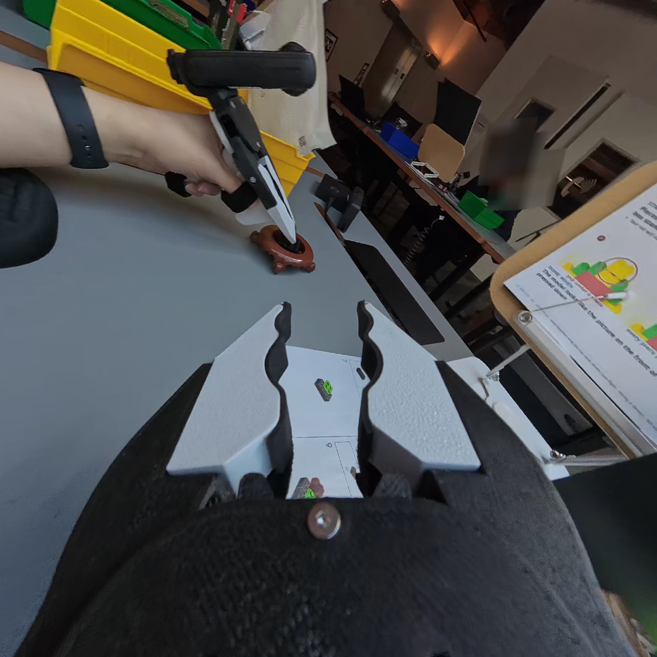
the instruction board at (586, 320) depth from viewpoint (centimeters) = 29.4
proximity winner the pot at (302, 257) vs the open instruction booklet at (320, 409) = open instruction booklet
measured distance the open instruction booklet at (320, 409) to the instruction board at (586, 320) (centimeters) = 29.8
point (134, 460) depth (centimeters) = 6.4
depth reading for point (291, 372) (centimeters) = 27.2
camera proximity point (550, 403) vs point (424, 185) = point (550, 403)
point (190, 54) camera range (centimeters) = 23.2
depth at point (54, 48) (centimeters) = 32.4
